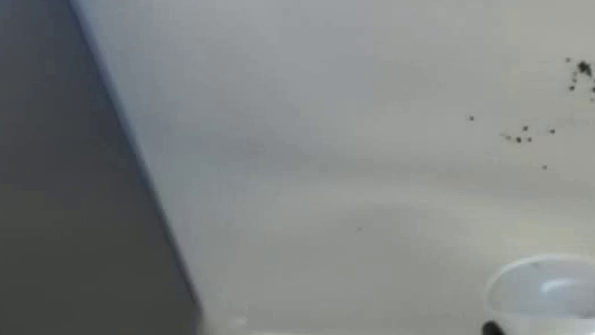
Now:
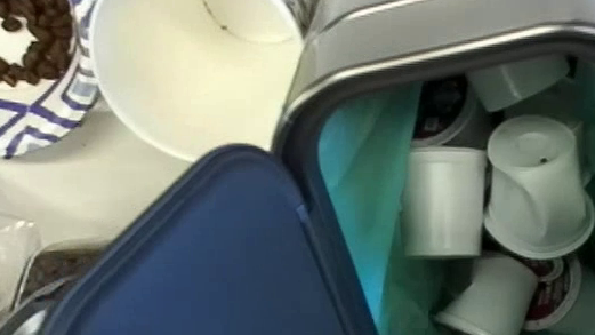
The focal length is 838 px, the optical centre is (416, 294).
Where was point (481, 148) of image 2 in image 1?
out of view
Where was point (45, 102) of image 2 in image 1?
out of view
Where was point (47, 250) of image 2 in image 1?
out of view
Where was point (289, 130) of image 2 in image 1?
out of view
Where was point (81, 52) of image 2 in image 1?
out of view
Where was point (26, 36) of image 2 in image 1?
out of view
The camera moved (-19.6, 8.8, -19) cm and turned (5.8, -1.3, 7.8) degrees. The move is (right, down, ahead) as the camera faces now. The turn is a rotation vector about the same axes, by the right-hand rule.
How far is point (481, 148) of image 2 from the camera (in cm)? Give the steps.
In image 1: out of view, so can't triangulate
Depth by eye ≈ 36.5 cm
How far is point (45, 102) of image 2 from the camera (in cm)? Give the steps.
In image 1: out of view, so can't triangulate
Depth by eye ≈ 44.9 cm
